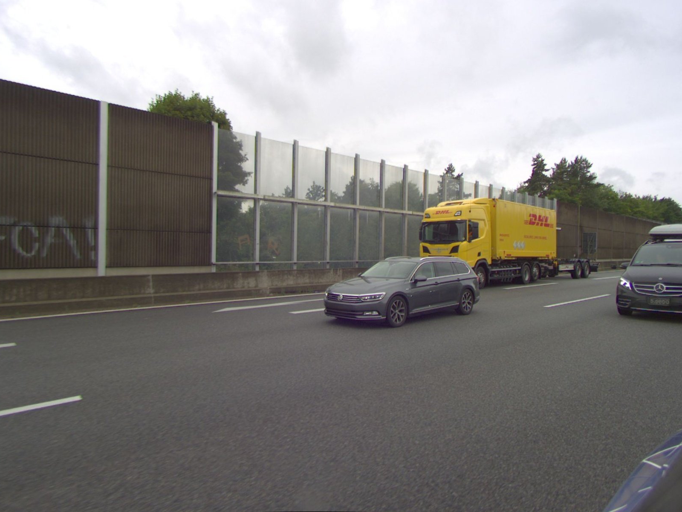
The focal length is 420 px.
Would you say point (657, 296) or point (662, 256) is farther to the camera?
point (662, 256)

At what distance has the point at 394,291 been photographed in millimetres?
8979

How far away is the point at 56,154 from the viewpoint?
1235 centimetres

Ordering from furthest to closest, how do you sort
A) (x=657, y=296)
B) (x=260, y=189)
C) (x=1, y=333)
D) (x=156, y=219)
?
(x=260, y=189) > (x=156, y=219) > (x=657, y=296) > (x=1, y=333)

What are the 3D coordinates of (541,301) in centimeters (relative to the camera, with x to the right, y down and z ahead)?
(613, 135, 1336)

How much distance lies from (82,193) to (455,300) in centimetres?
1158

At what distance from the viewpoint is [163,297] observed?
13.2 metres

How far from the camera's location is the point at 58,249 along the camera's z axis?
12.5 meters

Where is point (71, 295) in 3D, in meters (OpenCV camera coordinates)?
(-7.57, 1.05, 11.48)

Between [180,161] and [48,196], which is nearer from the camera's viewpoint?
[48,196]

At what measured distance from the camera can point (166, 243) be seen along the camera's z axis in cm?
1482

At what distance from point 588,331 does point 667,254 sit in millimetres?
5379

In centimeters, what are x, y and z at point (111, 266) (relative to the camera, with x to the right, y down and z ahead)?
(-762, 32, 1365)

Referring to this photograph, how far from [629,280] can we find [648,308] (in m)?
0.81

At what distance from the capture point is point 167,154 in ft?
48.5

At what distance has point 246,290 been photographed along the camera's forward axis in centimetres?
1525

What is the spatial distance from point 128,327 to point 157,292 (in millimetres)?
4639

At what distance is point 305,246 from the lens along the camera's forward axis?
51.1m

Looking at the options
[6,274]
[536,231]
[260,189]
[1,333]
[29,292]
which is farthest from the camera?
[536,231]

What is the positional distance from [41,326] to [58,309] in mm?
2657

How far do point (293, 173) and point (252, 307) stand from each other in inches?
337

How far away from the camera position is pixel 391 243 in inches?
1806

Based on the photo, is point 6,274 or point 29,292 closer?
point 29,292
